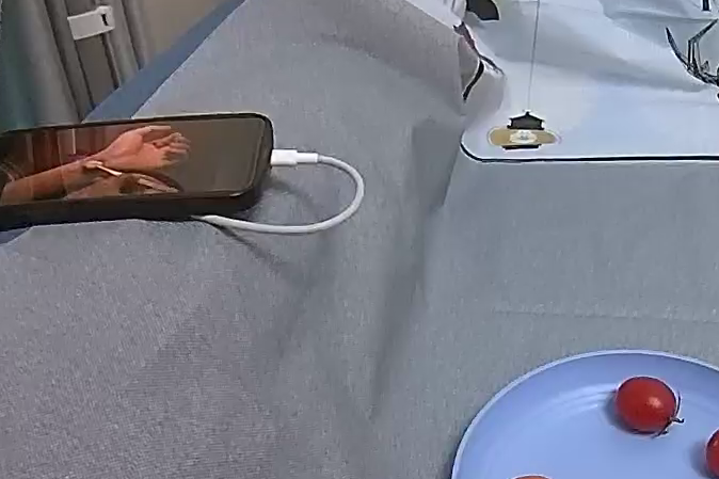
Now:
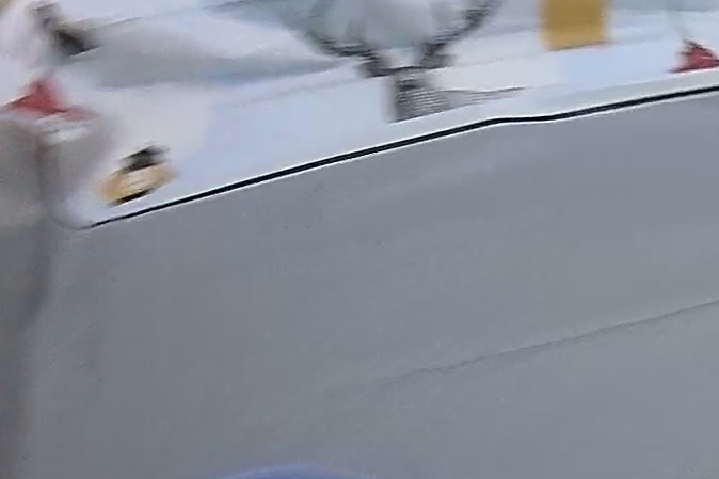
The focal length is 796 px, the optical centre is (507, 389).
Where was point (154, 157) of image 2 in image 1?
[538, 123]
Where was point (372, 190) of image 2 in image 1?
out of view
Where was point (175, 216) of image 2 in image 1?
[558, 169]
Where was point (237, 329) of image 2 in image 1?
[618, 260]
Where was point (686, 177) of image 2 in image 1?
out of view
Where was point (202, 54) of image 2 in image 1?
[591, 50]
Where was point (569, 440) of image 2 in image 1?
out of view
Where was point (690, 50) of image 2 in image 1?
out of view
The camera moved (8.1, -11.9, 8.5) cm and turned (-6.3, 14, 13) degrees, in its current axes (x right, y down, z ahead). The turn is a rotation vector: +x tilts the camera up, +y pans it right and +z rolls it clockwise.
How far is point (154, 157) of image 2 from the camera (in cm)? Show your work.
Match in image 1: (538, 123)
Lens distortion: too large to triangulate
Estimated depth ≈ 59.0 cm
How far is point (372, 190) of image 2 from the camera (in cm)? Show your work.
Match in image 1: out of view, so can't triangulate
Estimated depth ≈ 55.5 cm
